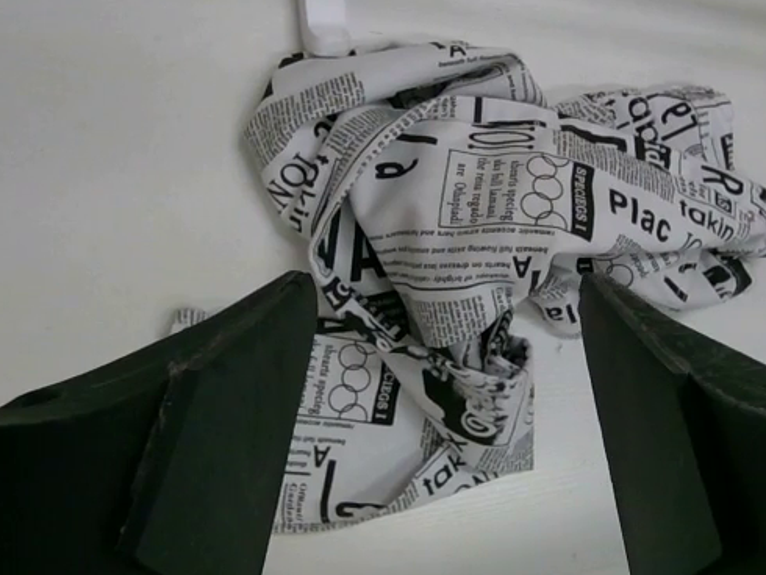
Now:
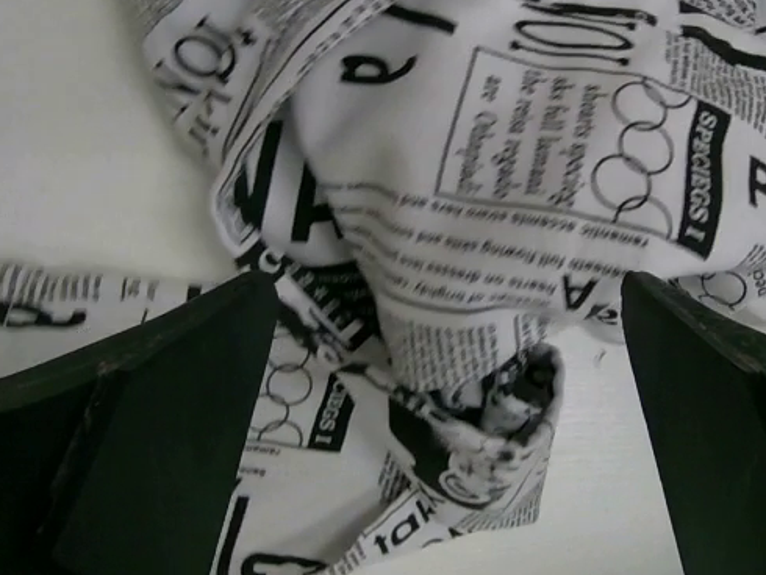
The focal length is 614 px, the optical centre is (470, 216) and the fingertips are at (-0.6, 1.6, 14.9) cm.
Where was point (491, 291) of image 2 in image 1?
[476, 272]
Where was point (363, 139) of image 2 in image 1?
[393, 207]
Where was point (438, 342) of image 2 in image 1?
[450, 311]
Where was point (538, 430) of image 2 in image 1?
[519, 373]
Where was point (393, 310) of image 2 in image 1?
[422, 297]
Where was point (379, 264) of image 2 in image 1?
[410, 276]
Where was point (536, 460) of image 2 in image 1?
[522, 395]
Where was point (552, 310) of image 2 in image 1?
[511, 279]
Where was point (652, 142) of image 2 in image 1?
[551, 184]
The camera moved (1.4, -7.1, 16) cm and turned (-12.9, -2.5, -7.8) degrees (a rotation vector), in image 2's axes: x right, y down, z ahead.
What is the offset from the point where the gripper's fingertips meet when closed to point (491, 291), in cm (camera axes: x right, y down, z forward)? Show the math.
Same point in image 1: (476, 272)
Lens distortion: small
With the camera's turn undone = (476, 272) rotated by (12.9, 2.5, 7.8) degrees = (505, 136)
Disparity in y = 136 - 291 = -155 px
Pixels from centre = 136 - 216 = -80 px
Depth = (focal length × move down - pixels from centre × move ahead) / disparity = (614 × (-7.1) - (-80) × 16) / (-155) = (-4359.4 - (-1280)) / (-155) = -3079.4 / (-155) = 19.9 cm
Right of the camera = (x - centre x) × depth / focal length = (491 - 470) × 19.9 / 614 = 0.7 cm
Down from the camera = (y - centre y) × depth / focal length = (291 - 216) × 19.9 / 614 = 2.4 cm
From the fingertips = (right, down, depth) - fingertips = (0.7, 2.4, 19.9) - (-0.6, 1.6, 14.9) = (1.3, 0.8, 5.0) cm
Would closing now pinch that exact spot? no
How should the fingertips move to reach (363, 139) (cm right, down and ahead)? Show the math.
Same point in image 1: (393, 207)
Lens distortion: small
With the camera's turn undone = (393, 207) rotated by (12.9, 2.5, 7.8) degrees = (430, 58)
Disparity in y = 58 - 139 = -81 px
Pixels from centre = 58 - 216 = -158 px
Depth = (focal length × move down - pixels from centre × move ahead) / disparity = (614 × (-7.1) - (-158) × 16) / (-81) = (-4359.4 - (-2528)) / (-81) = -1831.4 / (-81) = 22.6 cm
Right of the camera = (x - centre x) × depth / focal length = (363 - 470) × 22.6 / 614 = -3.9 cm
Down from the camera = (y - centre y) × depth / focal length = (139 - 216) × 22.6 / 614 = -2.8 cm
From the fingertips = (right, down, depth) - fingertips = (-3.9, -2.8, 22.6) - (-0.6, 1.6, 14.9) = (-3.3, -4.4, 7.7) cm
Would closing now pinch that exact spot? no
